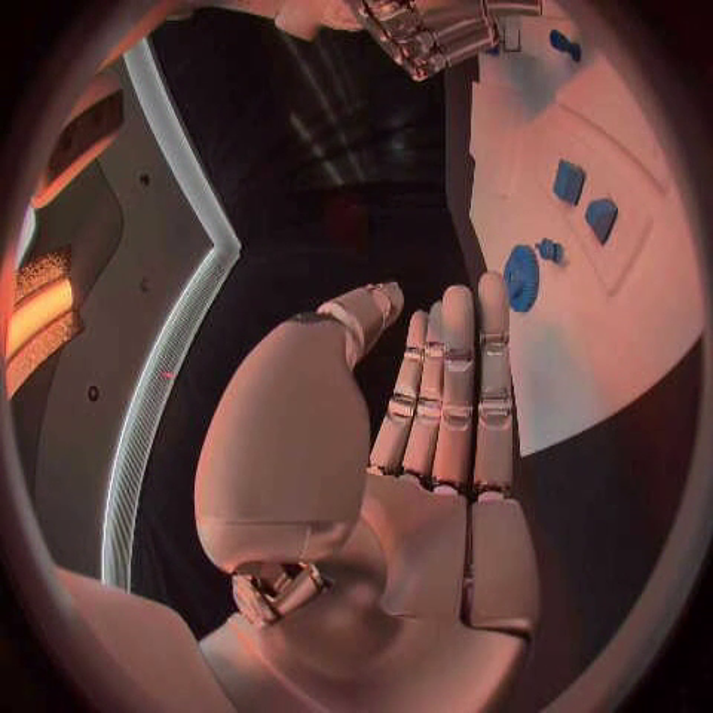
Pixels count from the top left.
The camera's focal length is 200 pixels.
**Question:** What's the range from the camera to the gear at (522, 277), in centimeters?
**Answer:** 16.2 centimetres.

**Question:** Estimate depth: the spot at (324, 170). (Unit: centimeters)
**Answer:** 94.9 centimetres.

**Question:** What's the spatial distance between the spot at (324, 170) and the gear at (522, 277), in centimeters?
**Answer:** 116.0 centimetres.

**Question:** Would you say the spot at (477, 170) is behind the spot at (238, 192), depth-wise, from the camera's view? Answer yes or no.
**Answer:** No.

**Question:** In terms of depth, which comes first from the camera: the spot at (531, 450) or the spot at (385, 239)?
**Answer:** The spot at (531, 450).

**Question:** Is the spot at (195, 397) in excess of 30 centimetres from the lens? Answer yes or no.
**Answer:** Yes.

**Question:** Is the spot at (254, 174) less than 70 centimetres from the camera? Answer yes or no.
**Answer:** No.

